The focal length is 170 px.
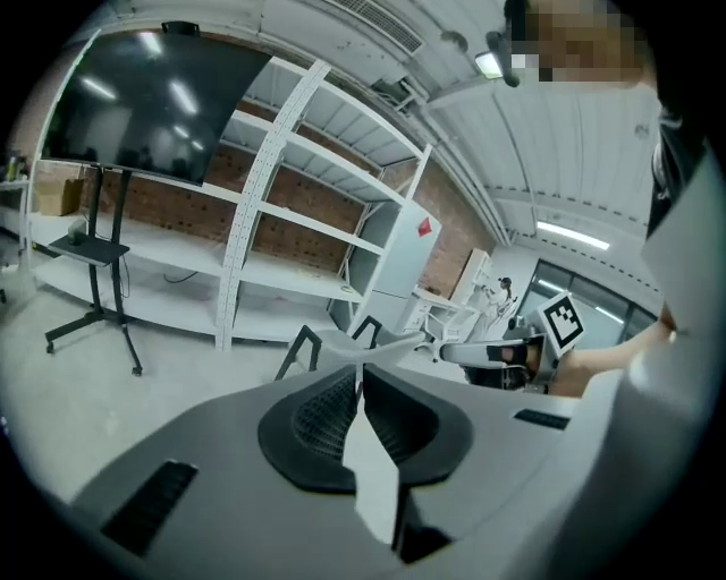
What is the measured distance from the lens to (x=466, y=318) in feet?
6.668

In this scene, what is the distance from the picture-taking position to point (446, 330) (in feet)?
6.321

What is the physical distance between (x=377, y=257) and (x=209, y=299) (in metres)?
1.388

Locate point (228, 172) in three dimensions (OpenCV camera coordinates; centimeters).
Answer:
(-107.4, -91.2, 103.9)

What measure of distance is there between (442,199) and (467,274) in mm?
1668

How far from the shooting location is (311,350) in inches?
24.87

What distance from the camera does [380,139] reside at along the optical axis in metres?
1.091

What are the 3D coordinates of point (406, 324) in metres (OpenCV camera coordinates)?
(0.561, 0.491, 2.018)

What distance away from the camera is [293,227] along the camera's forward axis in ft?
4.887

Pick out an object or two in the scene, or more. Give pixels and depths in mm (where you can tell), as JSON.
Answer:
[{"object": "black stand", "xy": [96, 253]}, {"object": "dark screen", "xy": [142, 103]}, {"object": "white ribbed ceiling", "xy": [567, 126]}, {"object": "brick wall", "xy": [448, 221], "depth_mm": 2481}, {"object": "tall white cabinet", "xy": [391, 255], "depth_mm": 1379}]

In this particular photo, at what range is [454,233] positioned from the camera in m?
2.664

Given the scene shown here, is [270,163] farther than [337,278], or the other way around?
[337,278]

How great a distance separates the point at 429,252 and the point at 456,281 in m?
2.130

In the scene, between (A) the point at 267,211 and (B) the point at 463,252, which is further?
(B) the point at 463,252

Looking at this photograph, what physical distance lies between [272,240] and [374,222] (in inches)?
37.55

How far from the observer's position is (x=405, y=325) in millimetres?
2007

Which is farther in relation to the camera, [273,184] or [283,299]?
[283,299]

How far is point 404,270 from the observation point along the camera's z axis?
150.8 cm
